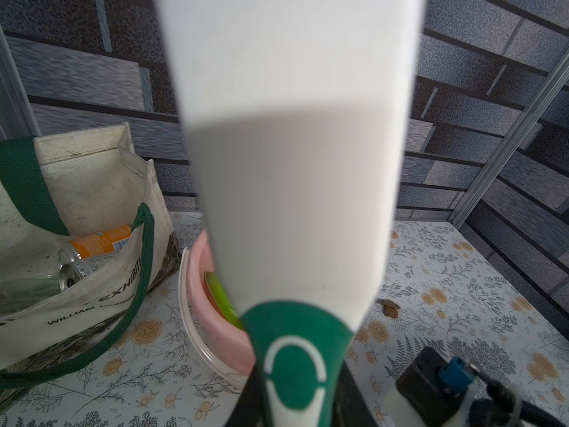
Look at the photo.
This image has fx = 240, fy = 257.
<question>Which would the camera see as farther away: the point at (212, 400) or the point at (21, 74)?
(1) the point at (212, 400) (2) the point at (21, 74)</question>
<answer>2</answer>
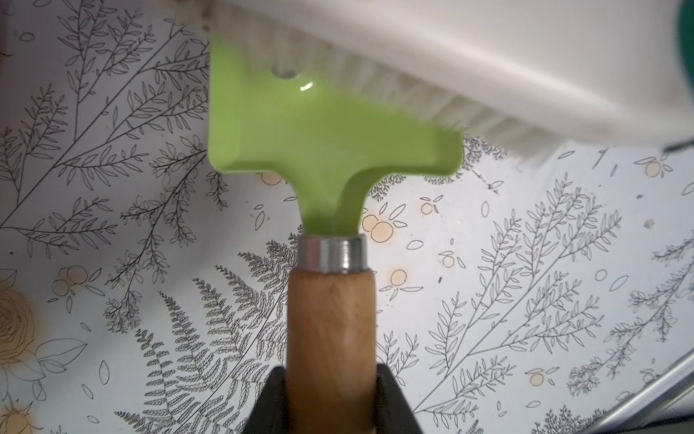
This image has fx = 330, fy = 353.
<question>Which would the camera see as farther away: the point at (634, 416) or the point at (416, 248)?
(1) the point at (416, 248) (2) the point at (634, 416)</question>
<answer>2</answer>
